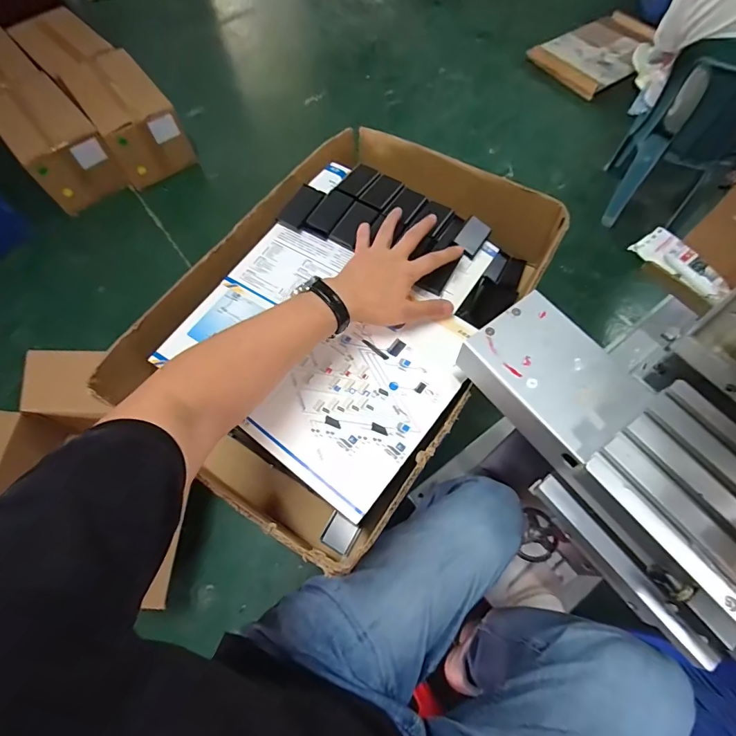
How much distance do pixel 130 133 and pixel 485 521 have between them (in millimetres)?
1838

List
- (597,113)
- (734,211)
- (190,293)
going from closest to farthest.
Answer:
(734,211) → (190,293) → (597,113)

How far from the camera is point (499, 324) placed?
0.431 meters

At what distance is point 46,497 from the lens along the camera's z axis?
0.221 meters

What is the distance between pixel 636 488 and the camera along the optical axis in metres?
0.341

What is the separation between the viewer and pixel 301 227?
24.53 inches

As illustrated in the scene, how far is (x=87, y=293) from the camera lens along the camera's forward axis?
153.0cm

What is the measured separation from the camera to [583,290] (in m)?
1.459

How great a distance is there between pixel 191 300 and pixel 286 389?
20.7 cm

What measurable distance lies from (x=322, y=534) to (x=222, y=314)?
32.4 cm

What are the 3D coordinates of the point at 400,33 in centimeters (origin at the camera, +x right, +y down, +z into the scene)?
(15.6, -162.4, 202.5)

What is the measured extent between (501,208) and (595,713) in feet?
2.104

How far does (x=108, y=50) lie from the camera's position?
177.5cm

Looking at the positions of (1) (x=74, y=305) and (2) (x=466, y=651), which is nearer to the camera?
(2) (x=466, y=651)

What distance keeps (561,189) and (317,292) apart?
162.1 centimetres

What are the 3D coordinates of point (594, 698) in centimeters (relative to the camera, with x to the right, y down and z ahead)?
(23.0, 33.5, 42.3)

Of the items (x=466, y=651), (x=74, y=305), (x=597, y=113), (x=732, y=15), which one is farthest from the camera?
(x=597, y=113)

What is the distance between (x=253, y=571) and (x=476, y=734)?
753 mm

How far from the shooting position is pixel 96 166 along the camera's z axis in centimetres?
161.2

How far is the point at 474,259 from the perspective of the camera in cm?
60.9

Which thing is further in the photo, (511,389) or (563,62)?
(563,62)

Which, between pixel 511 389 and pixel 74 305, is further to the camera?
pixel 74 305

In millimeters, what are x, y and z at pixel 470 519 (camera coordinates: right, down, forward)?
(131, 193, 531)
